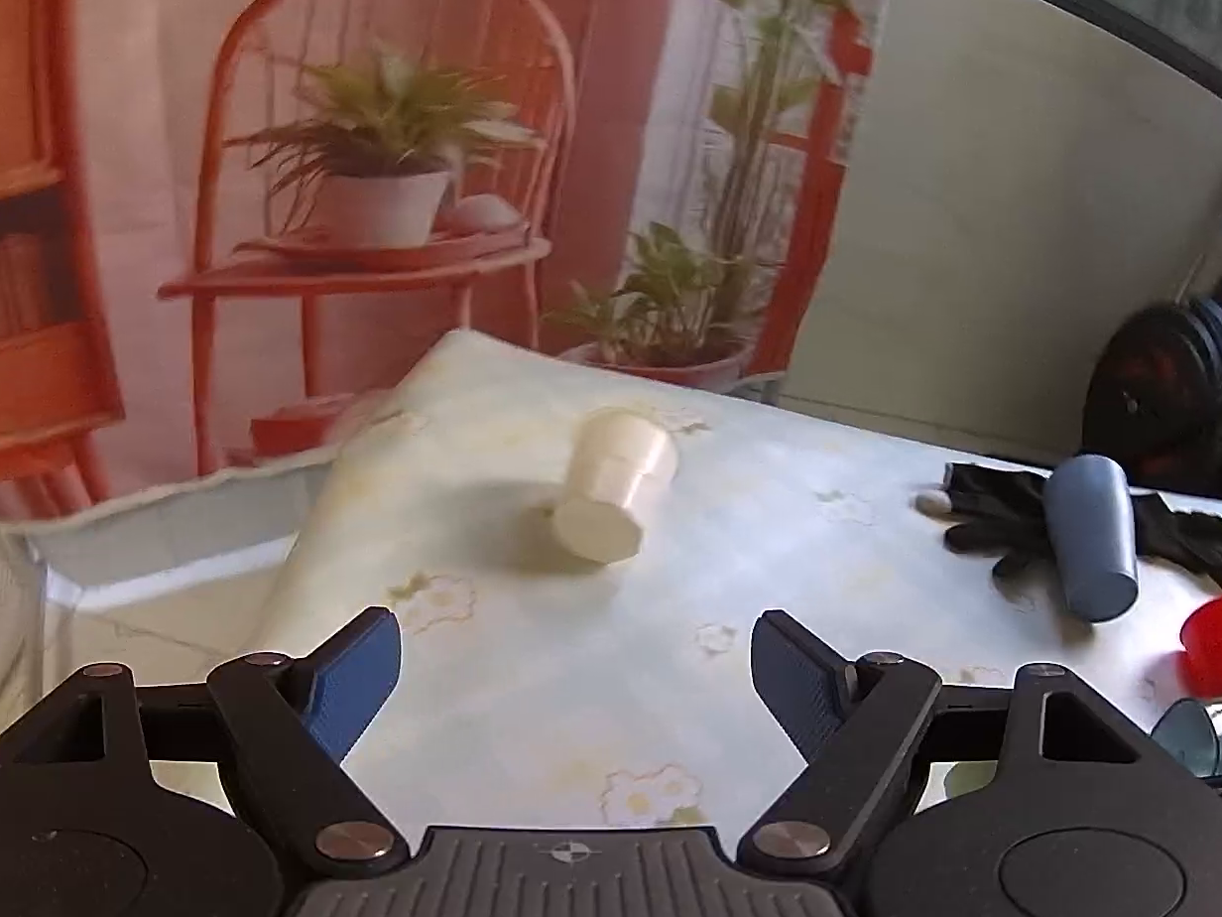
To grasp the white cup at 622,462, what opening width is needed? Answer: Roughly 5 cm.
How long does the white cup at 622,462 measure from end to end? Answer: Roughly 8 cm.
